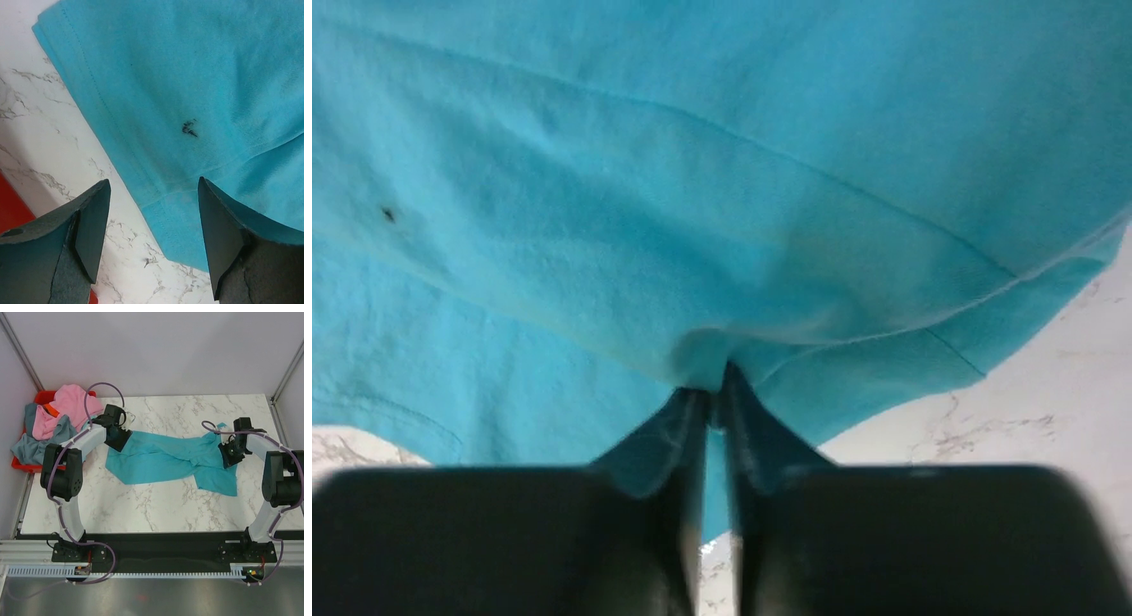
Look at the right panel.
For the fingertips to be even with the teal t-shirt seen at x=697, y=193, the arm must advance 0.8 centimeters.
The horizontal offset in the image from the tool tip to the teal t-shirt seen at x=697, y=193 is 0.3 centimeters to the left.
